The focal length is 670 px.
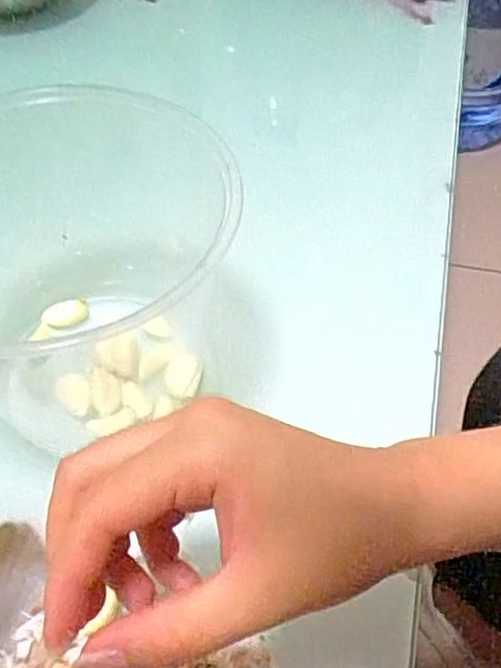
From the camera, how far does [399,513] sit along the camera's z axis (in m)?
0.213

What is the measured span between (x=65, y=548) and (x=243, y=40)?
2.167 feet

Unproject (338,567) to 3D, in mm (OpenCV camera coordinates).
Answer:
(27, 71, 202)

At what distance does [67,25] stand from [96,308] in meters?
0.392

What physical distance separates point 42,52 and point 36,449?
0.494m

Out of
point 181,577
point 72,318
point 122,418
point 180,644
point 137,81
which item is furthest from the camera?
point 137,81

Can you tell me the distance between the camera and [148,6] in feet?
2.227

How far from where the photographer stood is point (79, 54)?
71.0cm

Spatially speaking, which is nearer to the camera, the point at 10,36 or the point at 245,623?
the point at 245,623

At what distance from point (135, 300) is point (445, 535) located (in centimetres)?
26.3

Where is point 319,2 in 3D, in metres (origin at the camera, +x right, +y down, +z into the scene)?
(0.069, -0.332, 0.685)

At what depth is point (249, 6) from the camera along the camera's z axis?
703 millimetres

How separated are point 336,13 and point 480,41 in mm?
491

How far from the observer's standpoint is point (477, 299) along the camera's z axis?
106.7 centimetres

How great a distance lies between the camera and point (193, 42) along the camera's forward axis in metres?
0.728

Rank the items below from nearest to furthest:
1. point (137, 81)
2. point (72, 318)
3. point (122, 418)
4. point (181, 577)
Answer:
point (181, 577) < point (122, 418) < point (72, 318) < point (137, 81)

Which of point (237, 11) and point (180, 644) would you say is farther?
point (237, 11)

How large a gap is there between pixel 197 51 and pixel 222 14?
0.163ft

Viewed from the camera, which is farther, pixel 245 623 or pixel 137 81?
pixel 137 81

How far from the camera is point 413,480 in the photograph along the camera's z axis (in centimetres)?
21.8

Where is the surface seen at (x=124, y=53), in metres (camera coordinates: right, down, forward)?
(-0.133, -0.295, 0.718)

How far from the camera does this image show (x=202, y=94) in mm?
780

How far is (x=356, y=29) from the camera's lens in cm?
70.0
